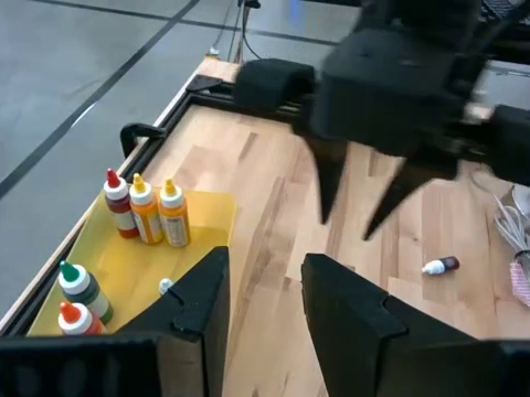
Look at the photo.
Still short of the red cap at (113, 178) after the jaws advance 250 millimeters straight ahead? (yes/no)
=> Yes
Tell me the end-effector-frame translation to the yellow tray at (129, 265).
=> Left by 157 millimeters, down by 191 millimeters, forward by 330 millimeters
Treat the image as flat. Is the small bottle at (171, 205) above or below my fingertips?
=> Above
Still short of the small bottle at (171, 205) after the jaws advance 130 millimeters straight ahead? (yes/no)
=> Yes
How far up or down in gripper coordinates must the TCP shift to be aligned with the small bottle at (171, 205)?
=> Down by 99 millimeters
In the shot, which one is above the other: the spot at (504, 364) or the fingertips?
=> The fingertips
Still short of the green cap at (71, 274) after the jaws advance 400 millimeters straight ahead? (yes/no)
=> No
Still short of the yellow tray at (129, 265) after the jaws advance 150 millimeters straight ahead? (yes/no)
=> Yes
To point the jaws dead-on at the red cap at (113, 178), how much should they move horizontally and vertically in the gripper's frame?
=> Left by 166 millimeters, down by 68 millimeters
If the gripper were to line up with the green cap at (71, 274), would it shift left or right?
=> Left
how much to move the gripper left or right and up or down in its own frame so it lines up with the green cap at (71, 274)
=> Left by 179 millimeters, down by 136 millimeters
